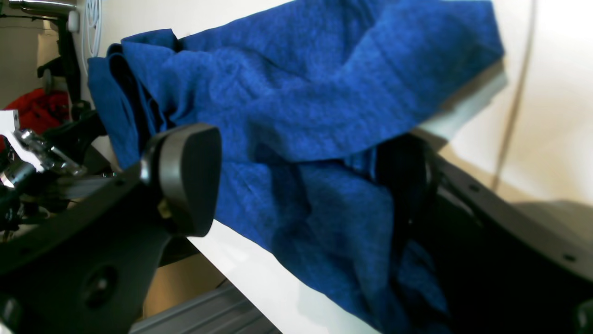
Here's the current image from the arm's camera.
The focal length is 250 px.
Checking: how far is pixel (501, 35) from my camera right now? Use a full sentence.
In this image, the depth of pixel (501, 35) is roughly 7.1 cm.

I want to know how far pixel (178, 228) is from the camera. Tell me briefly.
Pixel (178, 228) sits 8.2 cm from the camera.

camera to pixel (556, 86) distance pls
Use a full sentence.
The distance between the camera and pixel (556, 86) comes out to 6.5 cm.

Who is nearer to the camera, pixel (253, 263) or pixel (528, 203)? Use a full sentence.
Of pixel (253, 263) and pixel (528, 203), the camera is closer to pixel (528, 203).

